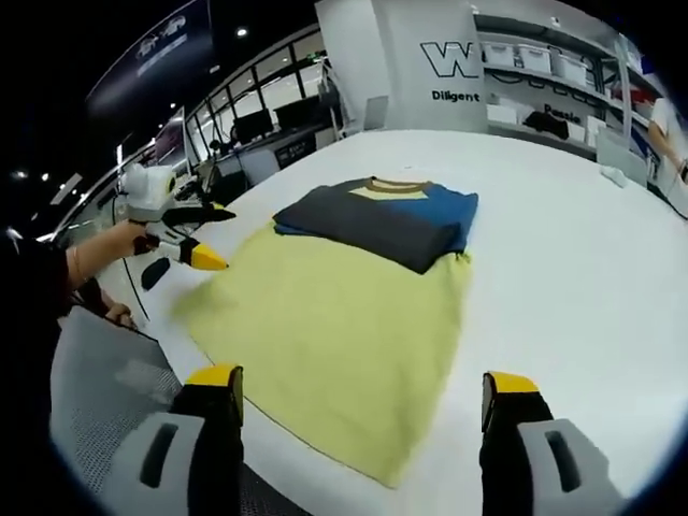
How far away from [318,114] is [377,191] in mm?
2519

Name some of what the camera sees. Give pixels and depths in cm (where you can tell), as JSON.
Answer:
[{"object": "round white table", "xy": [570, 258]}, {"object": "garment", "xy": [378, 220], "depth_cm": 32.3}, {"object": "template", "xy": [333, 317], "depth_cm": 21.7}]

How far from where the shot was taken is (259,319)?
232mm

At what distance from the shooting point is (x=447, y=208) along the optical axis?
12.60 inches

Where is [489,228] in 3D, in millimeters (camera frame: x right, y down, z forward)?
(185, -56, 272)

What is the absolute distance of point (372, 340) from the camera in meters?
0.190

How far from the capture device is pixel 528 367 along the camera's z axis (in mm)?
133

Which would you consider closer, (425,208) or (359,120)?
(425,208)

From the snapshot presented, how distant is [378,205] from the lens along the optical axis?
1.173ft

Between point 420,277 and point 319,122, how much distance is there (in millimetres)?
2729

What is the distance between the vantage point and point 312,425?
141 mm

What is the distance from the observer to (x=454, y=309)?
19.5cm

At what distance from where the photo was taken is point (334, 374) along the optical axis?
172 millimetres

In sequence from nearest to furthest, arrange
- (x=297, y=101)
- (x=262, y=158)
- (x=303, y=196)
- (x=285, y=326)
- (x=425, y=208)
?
(x=285, y=326), (x=425, y=208), (x=303, y=196), (x=262, y=158), (x=297, y=101)

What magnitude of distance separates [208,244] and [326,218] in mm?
285

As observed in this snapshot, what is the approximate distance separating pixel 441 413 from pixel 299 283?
204mm

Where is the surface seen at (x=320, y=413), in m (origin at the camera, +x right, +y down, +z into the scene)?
(-0.027, 0.112, 0.148)

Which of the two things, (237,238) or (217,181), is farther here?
(217,181)
